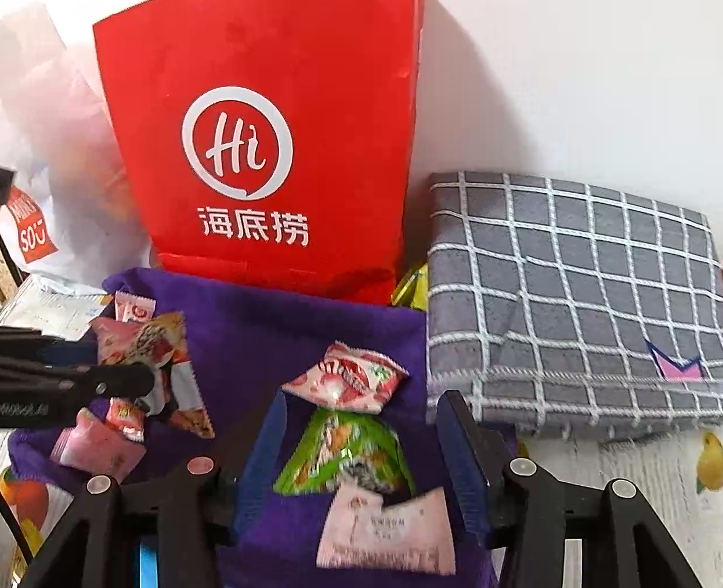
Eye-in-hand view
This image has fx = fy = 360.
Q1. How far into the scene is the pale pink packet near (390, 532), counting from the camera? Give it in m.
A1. 0.163 meters.

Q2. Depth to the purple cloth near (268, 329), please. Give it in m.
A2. 0.286 meters.

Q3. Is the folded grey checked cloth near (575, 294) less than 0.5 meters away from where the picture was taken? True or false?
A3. True.

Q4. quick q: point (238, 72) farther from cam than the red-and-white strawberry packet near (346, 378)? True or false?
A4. False.

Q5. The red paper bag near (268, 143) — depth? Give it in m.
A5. 0.207 meters.

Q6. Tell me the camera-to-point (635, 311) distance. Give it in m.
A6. 0.247 meters.

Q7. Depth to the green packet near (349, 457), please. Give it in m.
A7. 0.175 meters.

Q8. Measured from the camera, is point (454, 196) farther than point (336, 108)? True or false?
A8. True.

